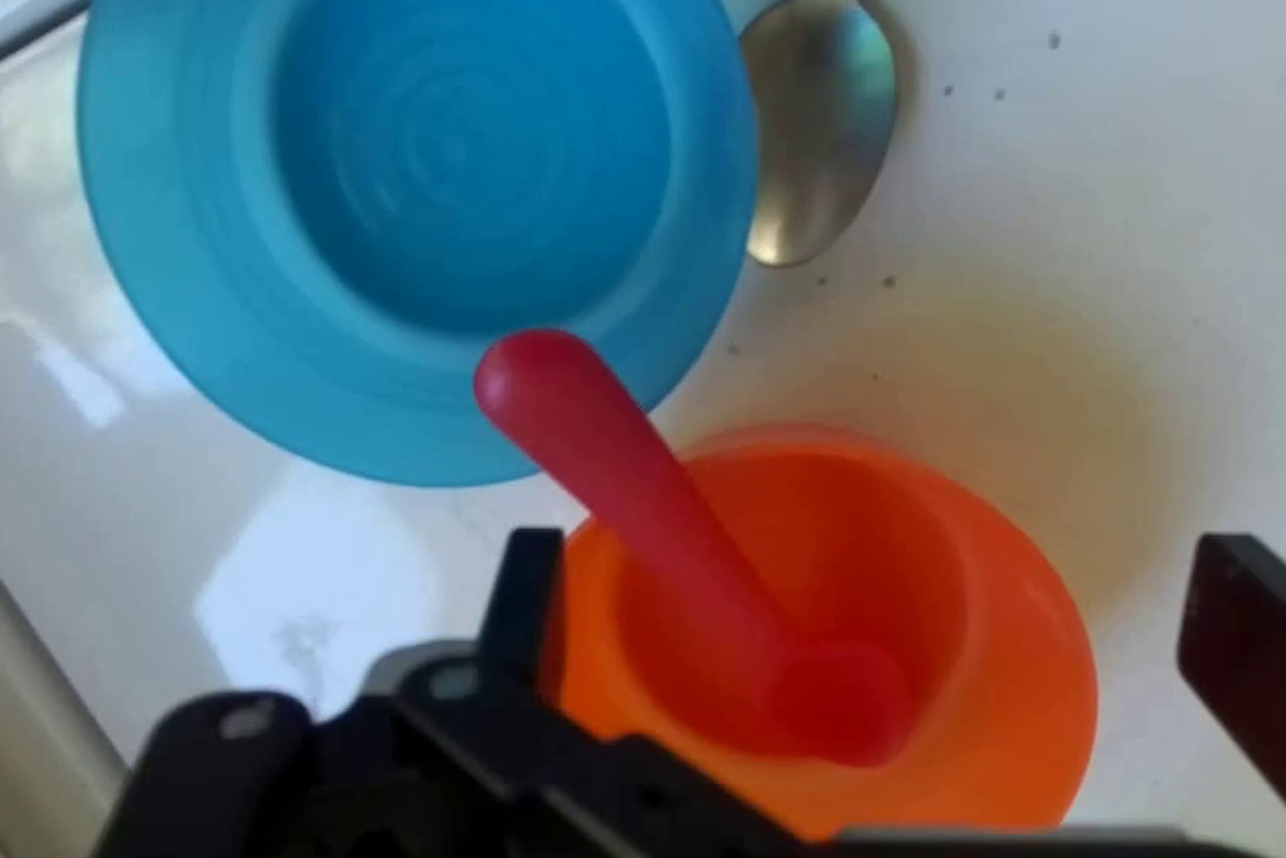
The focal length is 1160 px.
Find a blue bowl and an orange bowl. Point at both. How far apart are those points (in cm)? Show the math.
Blue bowl: pixel (185, 188), depth ≈ 22.5 cm
Orange bowl: pixel (1030, 647), depth ≈ 24.1 cm
Difference in the image plane ≈ 19.3 cm
Depth difference = 24.1 - 22.5 = 1.6 cm
Distance = sqrt(difference in the image plane^2 + depth difference^2) = sqrt(19.3^2 + 1.6^2) = 19.4 cm
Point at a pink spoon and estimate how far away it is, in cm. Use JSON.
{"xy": [681, 538], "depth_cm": 20.9}
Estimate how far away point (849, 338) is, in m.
0.250
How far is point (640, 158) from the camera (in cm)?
23.5
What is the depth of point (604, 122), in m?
0.234
